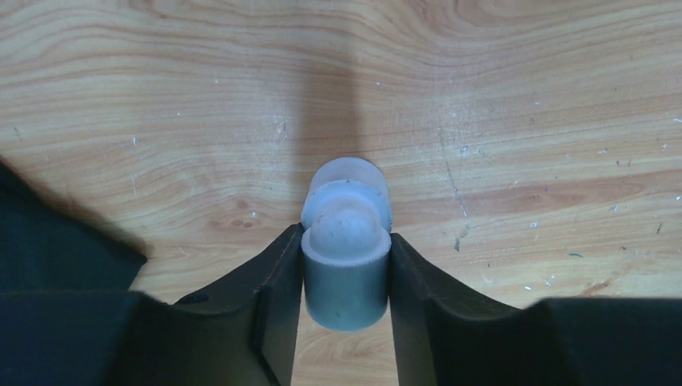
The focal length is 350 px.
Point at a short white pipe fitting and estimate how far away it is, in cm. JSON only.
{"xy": [347, 216], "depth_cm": 12.1}
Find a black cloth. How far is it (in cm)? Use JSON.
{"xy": [60, 256], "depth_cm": 16.4}
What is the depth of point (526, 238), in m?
0.176
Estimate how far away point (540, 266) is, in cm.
18.3
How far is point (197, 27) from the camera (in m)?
0.138
